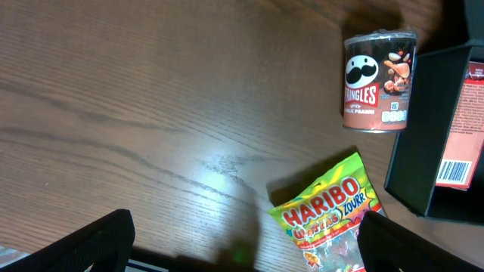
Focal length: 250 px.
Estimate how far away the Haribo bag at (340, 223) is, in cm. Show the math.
Actual size ~ 12.3 cm
Endpoints: (302, 250), (377, 199)
Apparent size = sqrt((377 - 302)**2 + (250 - 199)**2) = 91 px
Distance = focal length * actual size / apparent size = 250 * 12.3 / 91 = 33.8 cm
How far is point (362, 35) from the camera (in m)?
0.255
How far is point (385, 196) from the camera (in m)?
0.341
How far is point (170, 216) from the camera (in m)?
0.368
